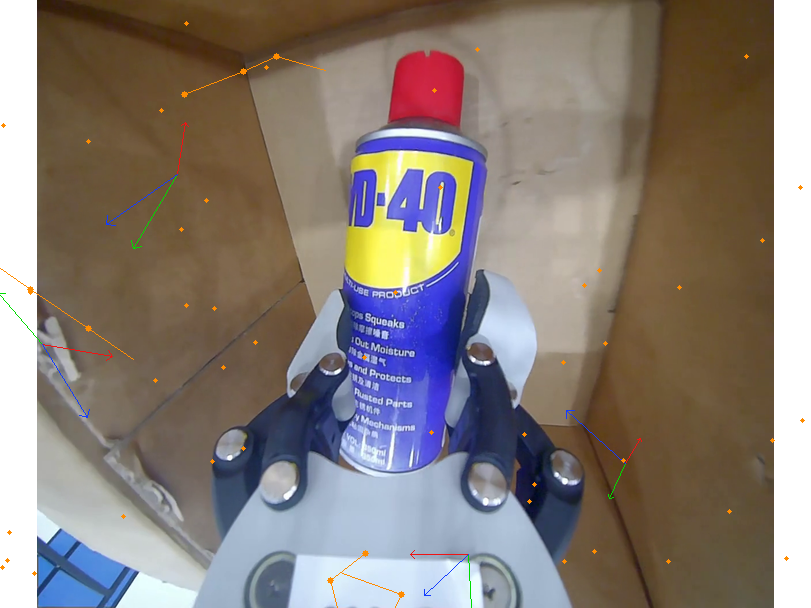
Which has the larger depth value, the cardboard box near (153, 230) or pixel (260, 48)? pixel (260, 48)
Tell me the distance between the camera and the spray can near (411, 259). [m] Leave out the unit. 0.105
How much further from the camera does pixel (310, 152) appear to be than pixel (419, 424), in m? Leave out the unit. 0.054
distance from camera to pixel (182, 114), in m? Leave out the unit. 0.116
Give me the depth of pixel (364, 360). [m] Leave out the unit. 0.110
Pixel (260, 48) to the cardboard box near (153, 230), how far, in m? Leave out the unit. 0.122
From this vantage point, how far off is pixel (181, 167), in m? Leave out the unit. 0.117
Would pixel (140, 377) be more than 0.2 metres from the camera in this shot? nope
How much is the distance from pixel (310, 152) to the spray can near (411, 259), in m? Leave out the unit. 0.114
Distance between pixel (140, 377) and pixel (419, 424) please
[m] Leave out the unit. 0.110
